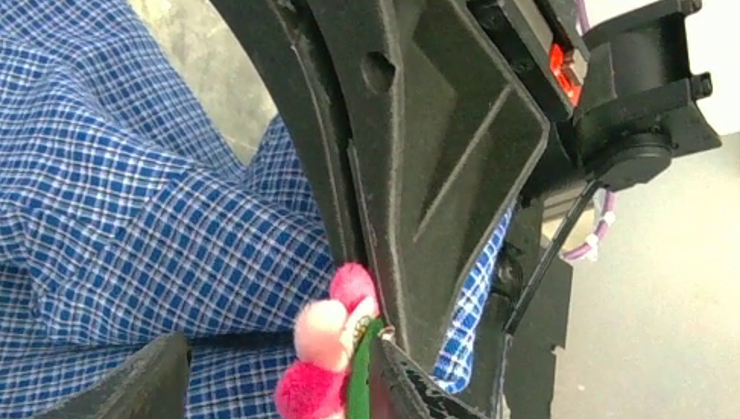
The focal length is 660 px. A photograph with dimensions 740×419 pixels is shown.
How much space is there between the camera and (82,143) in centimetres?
21.8

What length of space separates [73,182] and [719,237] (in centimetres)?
63.4

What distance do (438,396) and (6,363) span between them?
221mm

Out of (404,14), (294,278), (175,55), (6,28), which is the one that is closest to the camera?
(404,14)

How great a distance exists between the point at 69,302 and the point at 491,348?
294mm

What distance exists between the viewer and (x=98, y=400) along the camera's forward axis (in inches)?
3.74

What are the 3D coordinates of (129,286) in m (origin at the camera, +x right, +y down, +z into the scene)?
(-0.081, 0.026, 0.213)

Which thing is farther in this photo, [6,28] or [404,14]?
[6,28]

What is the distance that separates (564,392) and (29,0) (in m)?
0.41

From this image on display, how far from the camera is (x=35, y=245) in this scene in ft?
0.70

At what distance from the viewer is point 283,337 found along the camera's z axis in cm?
21.6

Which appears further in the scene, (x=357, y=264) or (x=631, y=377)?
(x=631, y=377)

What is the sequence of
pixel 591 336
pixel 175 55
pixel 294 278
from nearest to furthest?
pixel 294 278, pixel 175 55, pixel 591 336

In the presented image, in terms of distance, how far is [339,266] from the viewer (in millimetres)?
175

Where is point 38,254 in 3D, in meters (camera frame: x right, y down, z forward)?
(-0.115, 0.015, 0.216)

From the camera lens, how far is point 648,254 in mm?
586

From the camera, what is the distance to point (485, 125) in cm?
18.6

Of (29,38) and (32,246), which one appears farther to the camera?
(29,38)

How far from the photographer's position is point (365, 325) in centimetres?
16.4

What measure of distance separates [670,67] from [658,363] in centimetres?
28.1

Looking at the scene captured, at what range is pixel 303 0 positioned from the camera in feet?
0.53

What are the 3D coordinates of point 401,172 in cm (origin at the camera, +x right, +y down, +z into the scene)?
(0.8, -0.9, 17.0)

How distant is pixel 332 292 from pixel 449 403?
7.0 centimetres
